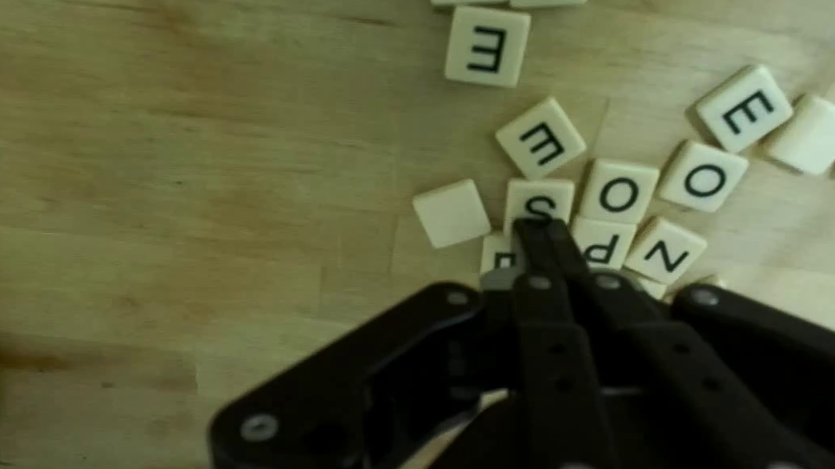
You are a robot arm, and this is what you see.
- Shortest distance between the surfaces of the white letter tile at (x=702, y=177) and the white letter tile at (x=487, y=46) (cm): 5
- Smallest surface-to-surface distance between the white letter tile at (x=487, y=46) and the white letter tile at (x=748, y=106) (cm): 5
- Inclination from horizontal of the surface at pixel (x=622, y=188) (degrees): 1
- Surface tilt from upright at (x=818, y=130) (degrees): 89
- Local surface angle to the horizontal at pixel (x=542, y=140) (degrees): 3
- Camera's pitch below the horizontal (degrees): 55
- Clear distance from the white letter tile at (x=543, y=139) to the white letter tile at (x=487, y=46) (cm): 1
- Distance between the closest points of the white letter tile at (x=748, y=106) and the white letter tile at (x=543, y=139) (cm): 3
